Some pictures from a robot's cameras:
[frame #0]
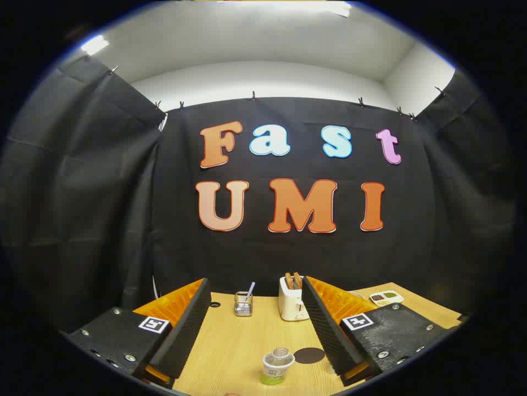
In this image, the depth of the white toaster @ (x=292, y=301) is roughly 20.8 inches.
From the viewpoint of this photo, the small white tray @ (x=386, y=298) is 22.4 inches away.
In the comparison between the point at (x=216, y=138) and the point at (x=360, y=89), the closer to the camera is the point at (x=216, y=138).
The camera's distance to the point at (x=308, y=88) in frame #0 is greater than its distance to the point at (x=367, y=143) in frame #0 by 8.3 inches.
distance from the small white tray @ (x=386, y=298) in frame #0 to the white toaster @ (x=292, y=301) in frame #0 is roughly 19.9 inches
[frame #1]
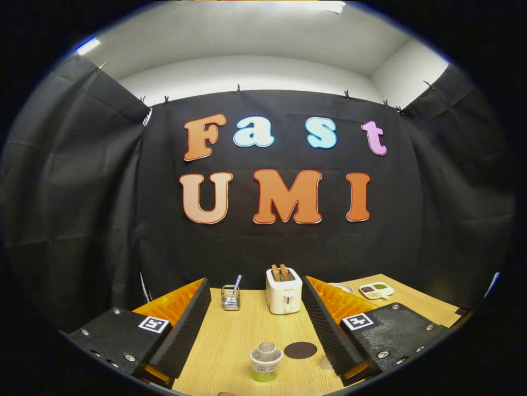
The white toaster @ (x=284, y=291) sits 21.2 inches from the camera.
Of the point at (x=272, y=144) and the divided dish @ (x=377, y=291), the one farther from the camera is the point at (x=272, y=144).
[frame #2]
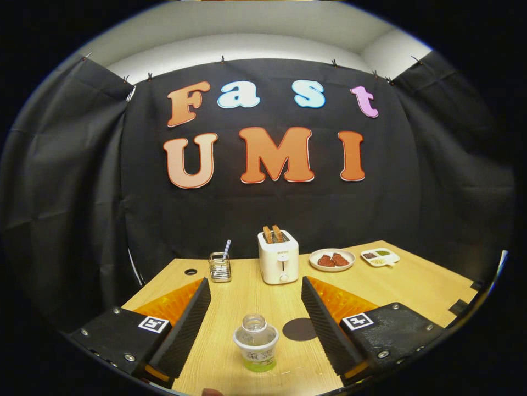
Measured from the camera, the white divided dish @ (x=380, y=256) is 24.2 inches away.
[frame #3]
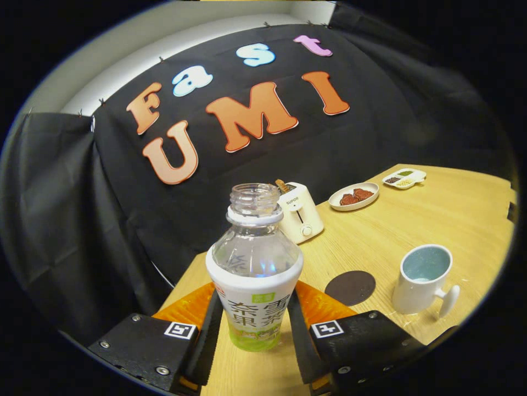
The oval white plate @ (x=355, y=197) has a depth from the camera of 24.3 inches.
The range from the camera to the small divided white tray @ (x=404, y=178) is 22.2 inches.
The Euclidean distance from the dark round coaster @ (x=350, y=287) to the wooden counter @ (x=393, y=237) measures 7.0 inches.
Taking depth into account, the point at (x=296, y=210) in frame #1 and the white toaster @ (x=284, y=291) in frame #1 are 18.7 inches apart.
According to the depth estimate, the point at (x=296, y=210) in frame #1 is 35.4 inches from the camera.
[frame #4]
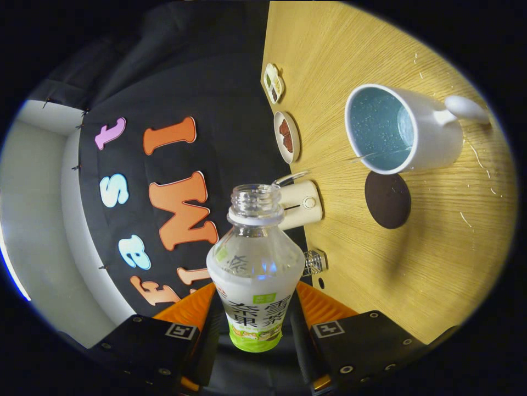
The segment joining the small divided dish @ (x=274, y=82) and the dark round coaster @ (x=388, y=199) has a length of 20.9 inches.
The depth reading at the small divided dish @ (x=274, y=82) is 19.0 inches.
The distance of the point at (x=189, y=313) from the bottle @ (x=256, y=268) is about 2.3 inches.
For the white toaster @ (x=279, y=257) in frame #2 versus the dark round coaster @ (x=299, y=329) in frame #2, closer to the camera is the dark round coaster.
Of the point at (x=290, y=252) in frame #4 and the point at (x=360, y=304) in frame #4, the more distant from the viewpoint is the point at (x=360, y=304) in frame #4.
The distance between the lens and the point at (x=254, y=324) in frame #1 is 18.6 inches.
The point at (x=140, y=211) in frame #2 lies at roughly 31.1 inches from the camera.
